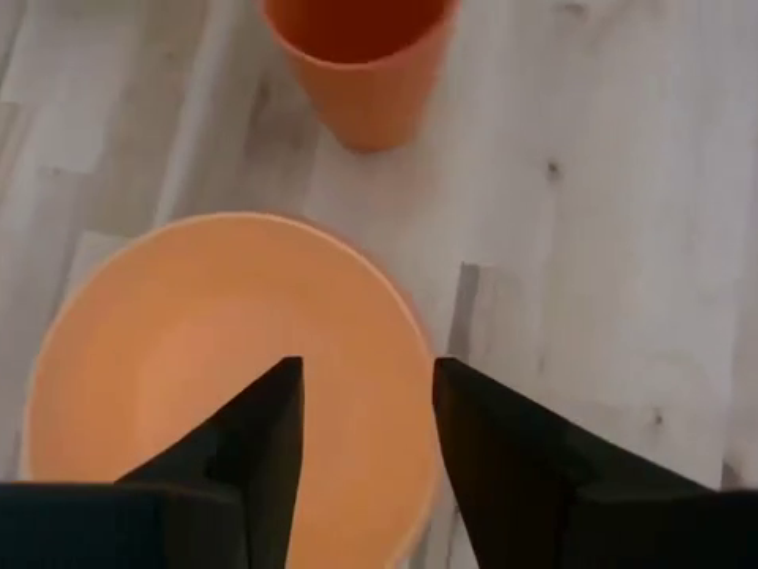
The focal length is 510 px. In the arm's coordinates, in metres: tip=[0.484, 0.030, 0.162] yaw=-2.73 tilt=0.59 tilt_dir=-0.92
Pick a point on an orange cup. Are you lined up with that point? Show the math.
Orange cup: pixel (365, 46)
Spot straight below the gripper: (389, 389)
Error right in the picture ≈ -0.007 m
Error up in the picture ≈ 0.185 m
Picture right, in the arm's axes = (cos(yaw), sin(yaw)) = (cos(-2.73), sin(-2.73)) = (-0.916, -0.400)
Picture up, in the arm's axes = (-sin(yaw), cos(yaw)) = (0.400, -0.916)
Move = error right * picture right + error up * picture up = -0.007 * (-0.916, -0.400) + 0.185 * (0.400, -0.916) = (0.080, -0.167) m
New position = tip + move = (0.484, 0.030) + (0.080, -0.167) = (0.564, -0.137) m
Length of the move = sqrt(0.080^2 + (-0.167)^2) = 0.185 m
Lined up (within 0.02 m)? 0.185 >= 0.02, so no
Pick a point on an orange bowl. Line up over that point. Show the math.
Orange bowl: pixel (239, 290)
Spot straight below the gripper: (389, 389)
Error right in the picture ≈ -0.077 m
Error up in the picture ≈ 0.051 m
Picture right, in the arm's axes = (cos(yaw), sin(yaw)) = (cos(-2.73), sin(-2.73)) = (-0.916, -0.400)
Picture up, in the arm's axes = (-sin(yaw), cos(yaw)) = (0.400, -0.916)
Move = error right * picture right + error up * picture up = -0.077 * (-0.916, -0.400) + 0.051 * (0.400, -0.916) = (0.091, -0.016) m
New position = tip + move = (0.484, 0.030) + (0.091, -0.016) = (0.575, 0.014) m
Length of the move = sqrt(0.091^2 + (-0.016)^2) = 0.092 m
Lined up before the move (within 0.02 m)? 0.092 >= 0.02, so no
